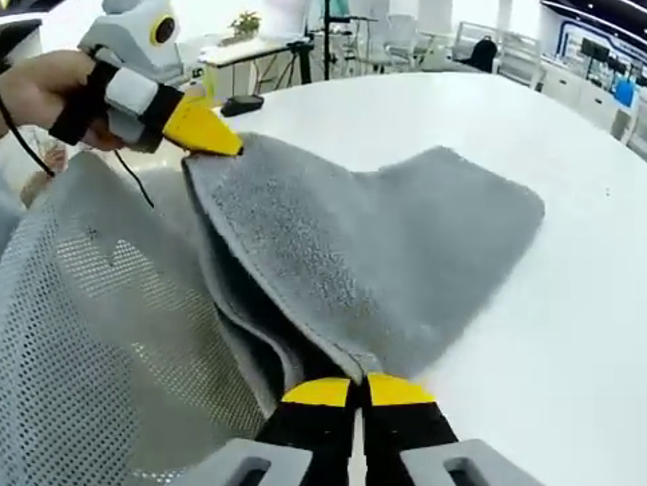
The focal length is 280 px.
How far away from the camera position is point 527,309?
0.656ft

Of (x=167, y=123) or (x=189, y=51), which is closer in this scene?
(x=167, y=123)

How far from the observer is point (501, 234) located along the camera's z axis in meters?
0.255

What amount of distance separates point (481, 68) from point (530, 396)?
9.484 ft

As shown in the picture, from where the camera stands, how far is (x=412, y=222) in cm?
26.7

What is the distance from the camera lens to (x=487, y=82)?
753mm

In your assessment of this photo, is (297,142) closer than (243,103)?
Yes

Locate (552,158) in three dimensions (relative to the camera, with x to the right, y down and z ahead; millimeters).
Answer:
(425, -164, 383)

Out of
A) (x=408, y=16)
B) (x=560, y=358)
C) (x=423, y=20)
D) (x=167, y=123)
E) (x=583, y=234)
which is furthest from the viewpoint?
(x=423, y=20)

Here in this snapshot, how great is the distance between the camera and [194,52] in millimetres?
3233

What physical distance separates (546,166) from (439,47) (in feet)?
10.896

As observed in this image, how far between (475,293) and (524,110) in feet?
2.234

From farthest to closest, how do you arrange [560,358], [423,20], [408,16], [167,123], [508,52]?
[423,20] → [408,16] → [508,52] → [560,358] → [167,123]

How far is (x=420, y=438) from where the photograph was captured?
0.195ft

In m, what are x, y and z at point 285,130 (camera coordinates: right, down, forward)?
(-0.069, -0.196, 0.464)

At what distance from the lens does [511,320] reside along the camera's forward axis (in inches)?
7.72

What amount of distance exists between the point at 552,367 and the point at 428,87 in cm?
72.3

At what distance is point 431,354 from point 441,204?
0.168m

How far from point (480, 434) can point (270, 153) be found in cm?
23.6

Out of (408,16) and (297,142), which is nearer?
(297,142)

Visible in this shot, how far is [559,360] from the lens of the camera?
0.528 feet

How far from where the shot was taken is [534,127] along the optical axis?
1.574 feet

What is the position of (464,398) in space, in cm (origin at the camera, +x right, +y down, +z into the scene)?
(9.9, 11.2, 16.2)
